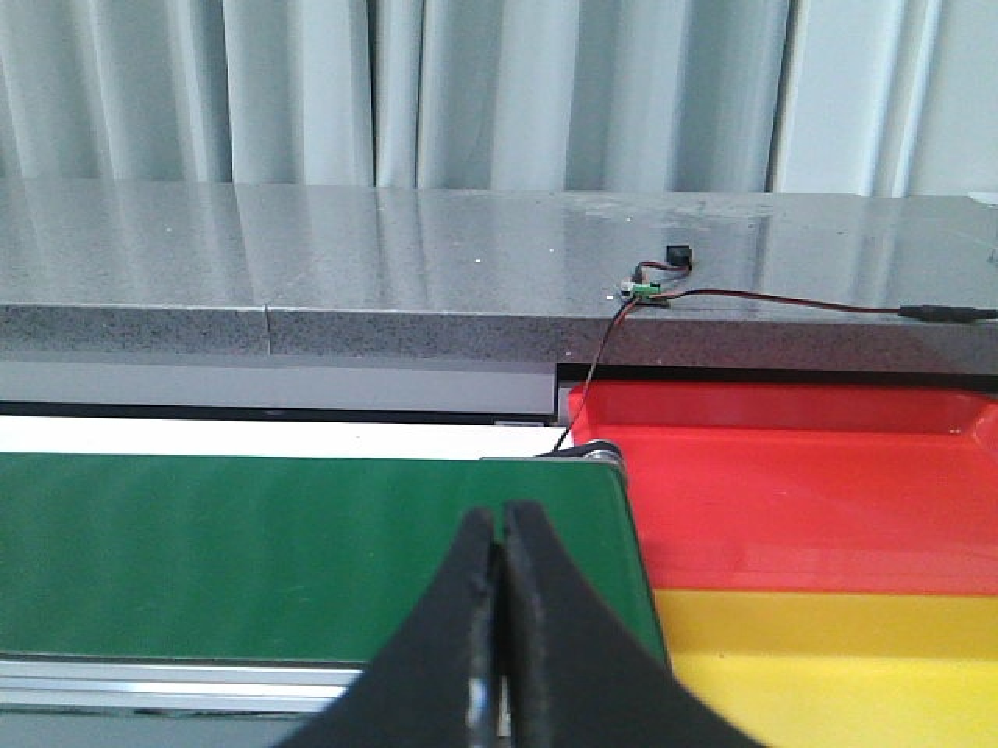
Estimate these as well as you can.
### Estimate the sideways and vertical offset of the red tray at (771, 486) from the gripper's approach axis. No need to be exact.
The in-plane displacement from the gripper axis to the red tray at (771, 486) amounts to 18 cm to the right and 20 cm down.

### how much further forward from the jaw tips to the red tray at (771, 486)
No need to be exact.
Along the gripper's pointing direction, the red tray at (771, 486) lies ahead of the fingertips by 36 cm.

